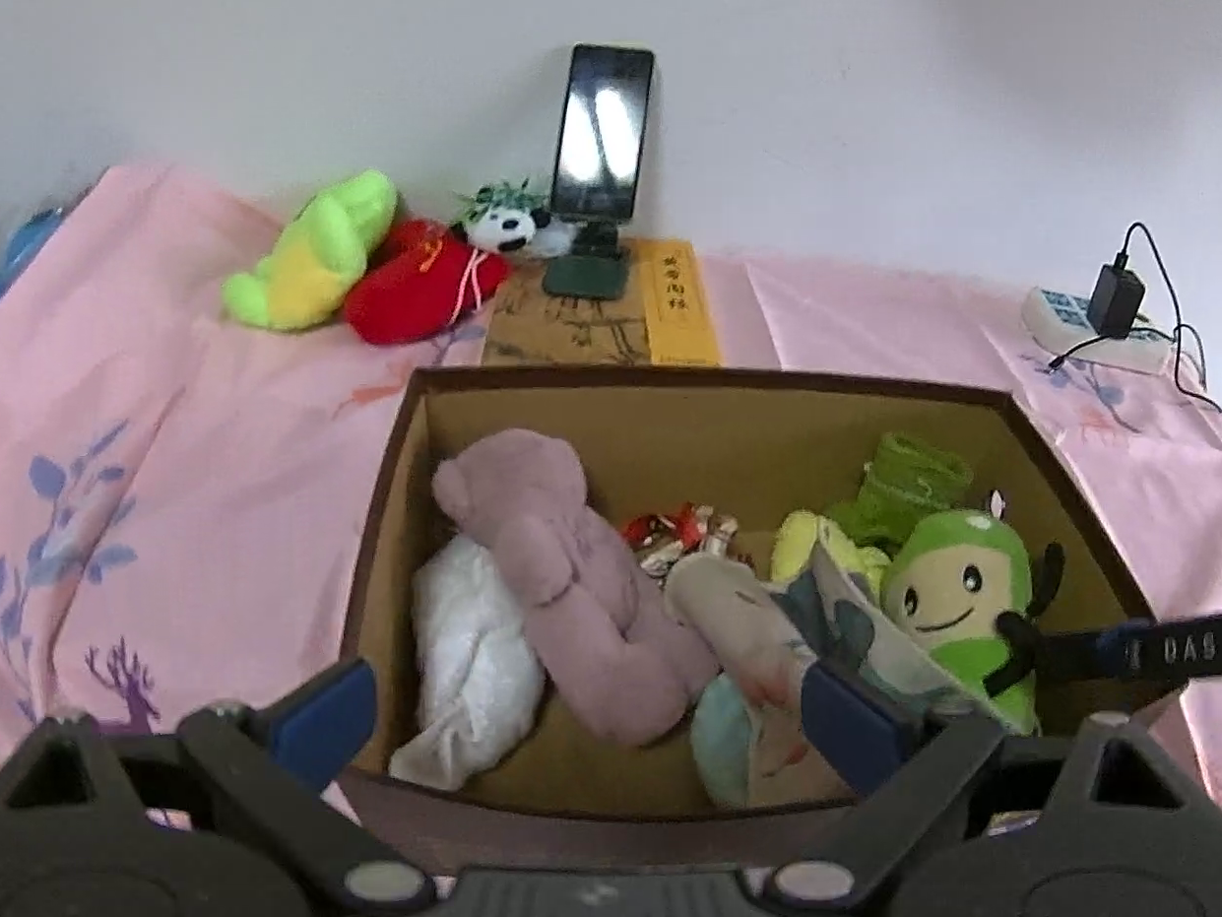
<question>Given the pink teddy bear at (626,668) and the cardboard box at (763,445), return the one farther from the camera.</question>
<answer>cardboard box</answer>
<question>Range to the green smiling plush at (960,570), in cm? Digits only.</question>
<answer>31.8</answer>
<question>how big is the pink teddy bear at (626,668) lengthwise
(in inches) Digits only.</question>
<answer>6.2</answer>
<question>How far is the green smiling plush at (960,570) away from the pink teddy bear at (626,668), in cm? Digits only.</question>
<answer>16.5</answer>
